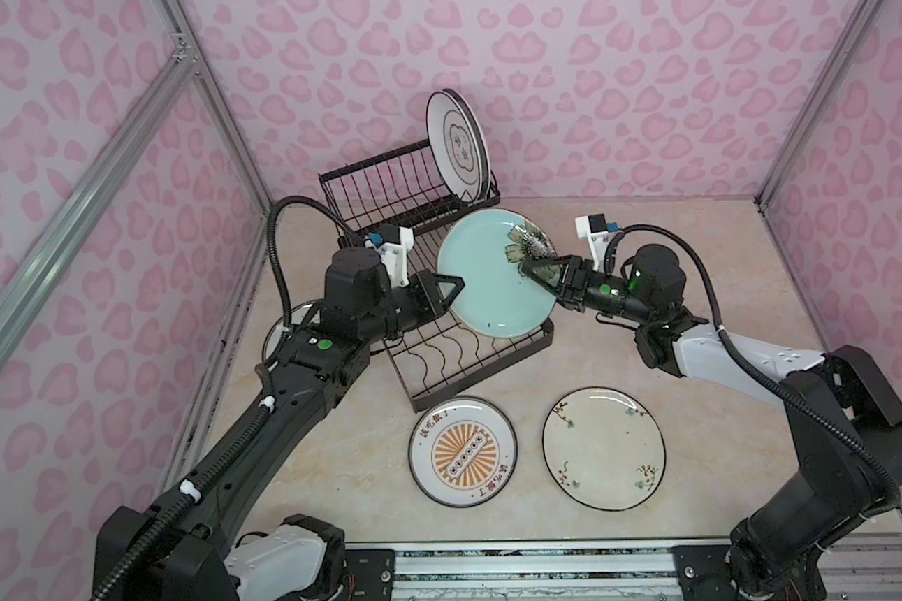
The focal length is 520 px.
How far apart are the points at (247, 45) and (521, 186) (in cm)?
63.3
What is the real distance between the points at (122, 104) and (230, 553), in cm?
69.9
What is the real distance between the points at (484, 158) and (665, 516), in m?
0.630
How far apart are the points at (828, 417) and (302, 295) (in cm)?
91.2
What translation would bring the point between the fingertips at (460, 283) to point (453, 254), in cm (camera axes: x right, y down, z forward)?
-1.0, -4.3, -0.3
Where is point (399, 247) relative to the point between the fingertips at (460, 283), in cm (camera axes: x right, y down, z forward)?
-8.1, -5.3, -5.7
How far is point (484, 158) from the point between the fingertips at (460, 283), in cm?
20.6
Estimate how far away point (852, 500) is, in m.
0.459
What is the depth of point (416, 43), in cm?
97.6
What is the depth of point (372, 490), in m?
0.834
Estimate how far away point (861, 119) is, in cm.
95.7
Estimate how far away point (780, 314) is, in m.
1.038
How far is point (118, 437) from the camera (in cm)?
79.9
